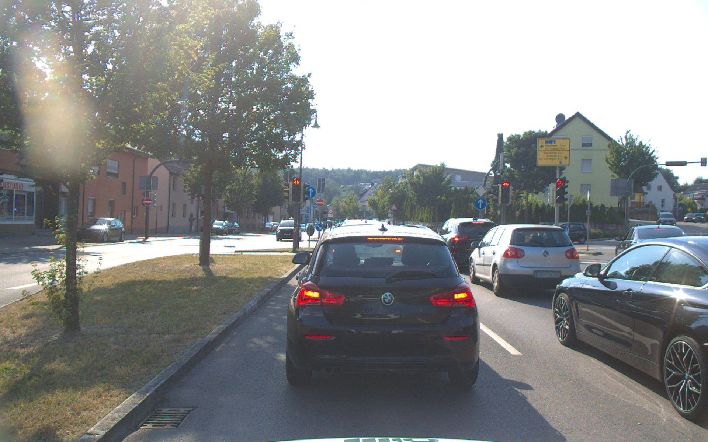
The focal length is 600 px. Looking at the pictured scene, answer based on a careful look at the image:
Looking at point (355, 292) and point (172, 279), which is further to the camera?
point (172, 279)

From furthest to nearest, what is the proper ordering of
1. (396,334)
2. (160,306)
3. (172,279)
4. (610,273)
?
1. (172,279)
2. (160,306)
3. (610,273)
4. (396,334)

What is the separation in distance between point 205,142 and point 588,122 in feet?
201

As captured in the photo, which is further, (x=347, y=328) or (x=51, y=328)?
(x=51, y=328)

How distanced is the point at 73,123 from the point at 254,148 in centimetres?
975

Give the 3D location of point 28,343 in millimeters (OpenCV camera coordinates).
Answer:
(-3658, 1326, 6573)

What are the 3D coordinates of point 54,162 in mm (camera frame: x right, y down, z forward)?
(-15648, -2697, 30539)

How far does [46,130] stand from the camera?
255 inches

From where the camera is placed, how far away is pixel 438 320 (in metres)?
4.87

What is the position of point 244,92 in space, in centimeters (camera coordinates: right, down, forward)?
(-295, -305, 1520)

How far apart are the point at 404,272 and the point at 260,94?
1392 centimetres

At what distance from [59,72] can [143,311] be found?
3642 millimetres

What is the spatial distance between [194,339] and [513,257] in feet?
23.8

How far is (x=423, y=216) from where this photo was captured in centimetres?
6947

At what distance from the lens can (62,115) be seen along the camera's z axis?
628cm

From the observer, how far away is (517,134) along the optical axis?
54880mm

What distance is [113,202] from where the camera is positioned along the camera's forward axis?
48911mm

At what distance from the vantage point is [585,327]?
716cm

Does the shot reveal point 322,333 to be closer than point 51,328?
Yes

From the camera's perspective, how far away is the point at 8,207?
36.8 meters

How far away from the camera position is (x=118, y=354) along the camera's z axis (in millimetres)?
6008

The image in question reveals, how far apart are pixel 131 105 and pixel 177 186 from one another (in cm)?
5870

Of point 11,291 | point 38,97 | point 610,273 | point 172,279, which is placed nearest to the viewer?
point 610,273
